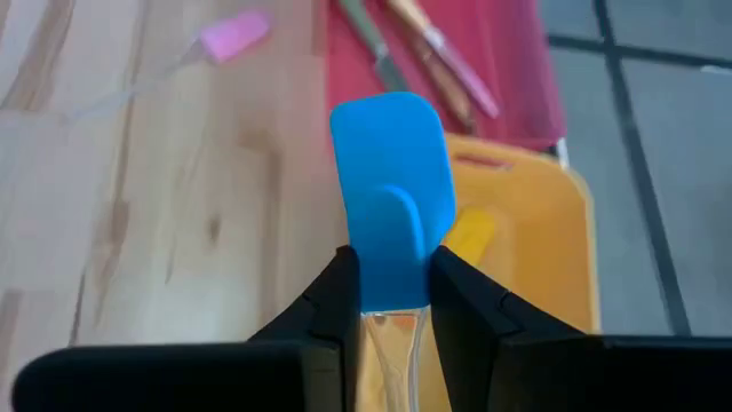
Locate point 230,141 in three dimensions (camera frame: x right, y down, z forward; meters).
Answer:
(-0.108, -0.051, 0.302)

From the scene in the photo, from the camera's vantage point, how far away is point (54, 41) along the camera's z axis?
0.972 ft

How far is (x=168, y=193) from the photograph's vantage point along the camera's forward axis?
28.0 cm

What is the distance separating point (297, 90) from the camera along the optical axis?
326 millimetres

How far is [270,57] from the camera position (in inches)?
13.01

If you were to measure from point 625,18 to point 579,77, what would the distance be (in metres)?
0.50

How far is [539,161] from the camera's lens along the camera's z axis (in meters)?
0.26

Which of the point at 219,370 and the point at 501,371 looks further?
the point at 501,371

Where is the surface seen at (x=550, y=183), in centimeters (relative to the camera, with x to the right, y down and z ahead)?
(13.6, -1.5, 26.9)

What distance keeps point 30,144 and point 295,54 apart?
215mm

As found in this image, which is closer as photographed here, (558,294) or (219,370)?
(219,370)

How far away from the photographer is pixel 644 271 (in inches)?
54.44

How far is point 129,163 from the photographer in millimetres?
281

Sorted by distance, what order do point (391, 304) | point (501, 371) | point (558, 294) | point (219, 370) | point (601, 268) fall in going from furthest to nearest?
1. point (601, 268)
2. point (558, 294)
3. point (391, 304)
4. point (501, 371)
5. point (219, 370)

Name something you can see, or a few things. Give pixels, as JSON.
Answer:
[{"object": "clear handle", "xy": [173, 65]}]

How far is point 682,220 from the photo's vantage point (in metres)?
1.49

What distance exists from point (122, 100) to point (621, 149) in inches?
69.95

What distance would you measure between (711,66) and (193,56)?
2417 mm
